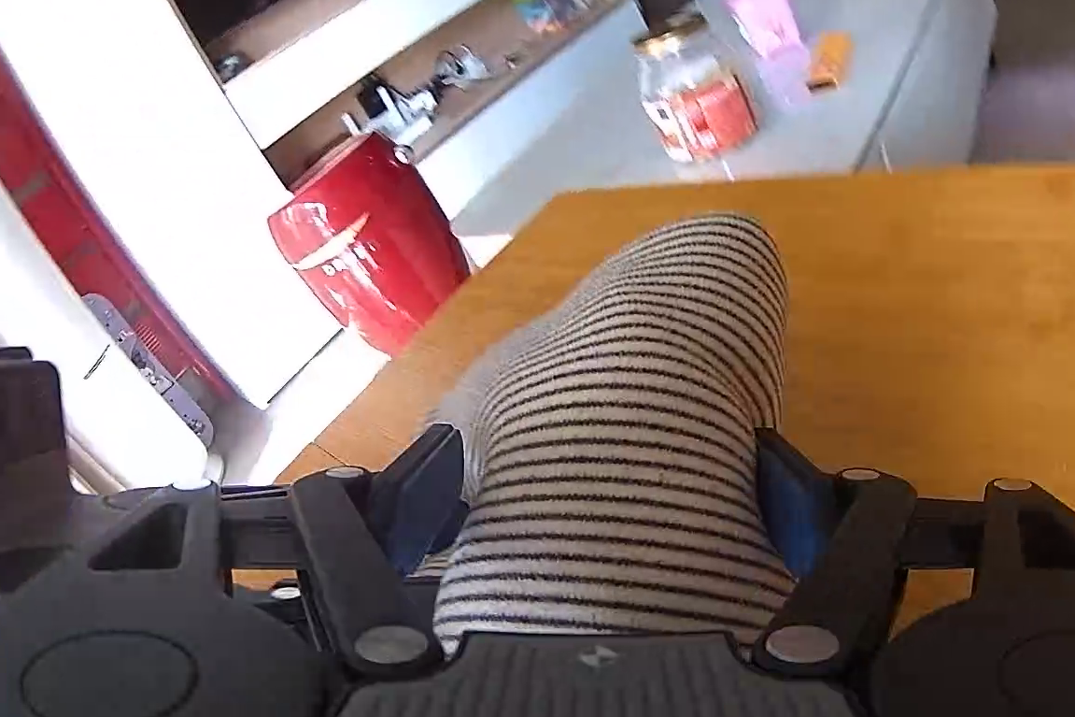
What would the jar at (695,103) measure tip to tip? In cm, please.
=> Around 15cm.
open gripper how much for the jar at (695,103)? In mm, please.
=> Around 102mm.
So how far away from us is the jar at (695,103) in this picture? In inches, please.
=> Around 28in.
